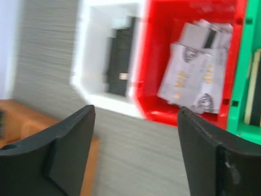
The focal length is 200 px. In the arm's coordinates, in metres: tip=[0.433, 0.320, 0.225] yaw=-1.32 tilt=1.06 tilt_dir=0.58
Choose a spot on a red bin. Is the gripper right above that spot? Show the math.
Red bin: pixel (158, 41)
Spot straight below the gripper: (197, 108)
Error right in the picture ≈ -0.039 m
Error up in the picture ≈ 0.097 m
Picture right, in the arm's axes = (cos(yaw), sin(yaw)) = (cos(-1.32), sin(-1.32)) = (0.248, -0.969)
Picture up, in the arm's axes = (-sin(yaw), cos(yaw)) = (0.969, 0.248)
Move = error right × picture right + error up × picture up = -0.039 × (0.248, -0.969) + 0.097 × (0.969, 0.248) = (0.084, 0.062) m
Target = tip + move = (0.433, 0.320) + (0.084, 0.062) = (0.517, 0.382) m
Distance to move = √(0.084² + 0.062²) = 0.104 m
Lined up (within 0.02 m)? 0.104 ≥ 0.02, so no
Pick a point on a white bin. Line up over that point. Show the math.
White bin: pixel (83, 65)
Spot straight below the gripper: (197, 108)
Error right in the picture ≈ -0.167 m
Error up in the picture ≈ 0.072 m
Picture right, in the arm's axes = (cos(yaw), sin(yaw)) = (cos(-1.32), sin(-1.32)) = (0.248, -0.969)
Picture up, in the arm's axes = (-sin(yaw), cos(yaw)) = (0.969, 0.248)
Move = error right × picture right + error up × picture up = -0.167 × (0.248, -0.969) + 0.072 × (0.969, 0.248) = (0.028, 0.180) m
Target = tip + move = (0.433, 0.320) + (0.028, 0.180) = (0.461, 0.500) m
Distance to move = √(0.028² + 0.180²) = 0.182 m
Lined up before the move (within 0.02 m)? 0.182 ≥ 0.02, so no
